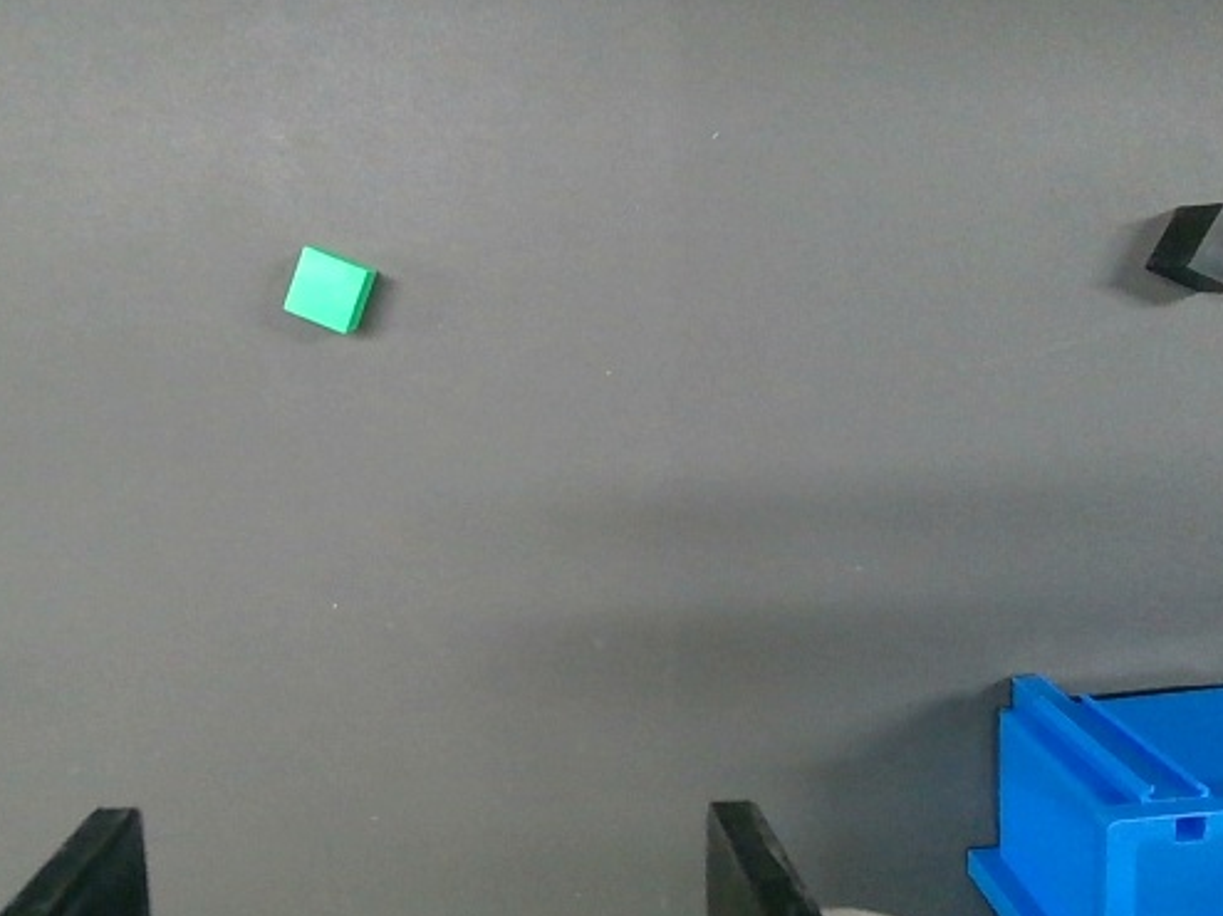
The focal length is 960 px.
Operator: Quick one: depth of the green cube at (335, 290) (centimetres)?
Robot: 50.0 cm.
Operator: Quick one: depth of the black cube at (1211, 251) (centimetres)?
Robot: 46.9 cm.
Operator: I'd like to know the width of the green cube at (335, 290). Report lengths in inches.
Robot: 1.6 in.
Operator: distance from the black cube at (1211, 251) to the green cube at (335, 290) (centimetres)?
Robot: 43.8 cm.
